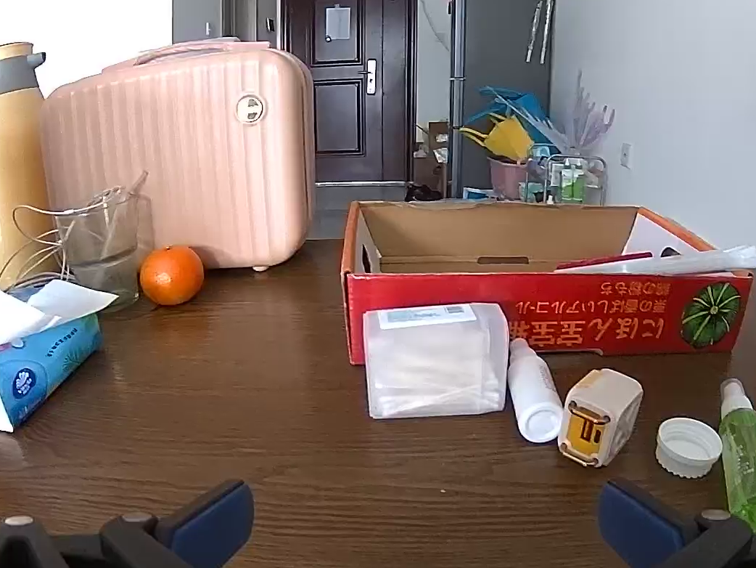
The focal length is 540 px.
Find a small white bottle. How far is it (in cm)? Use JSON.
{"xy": [529, 375], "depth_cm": 32.9}
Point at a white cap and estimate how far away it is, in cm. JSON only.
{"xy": [685, 444], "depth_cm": 28.4}
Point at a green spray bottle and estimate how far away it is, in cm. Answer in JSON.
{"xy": [754, 484], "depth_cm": 23.4}
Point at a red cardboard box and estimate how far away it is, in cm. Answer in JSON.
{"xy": [440, 251], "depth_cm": 58.0}
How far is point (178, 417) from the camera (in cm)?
32.5
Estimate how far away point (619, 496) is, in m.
0.123
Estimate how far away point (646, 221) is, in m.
0.558
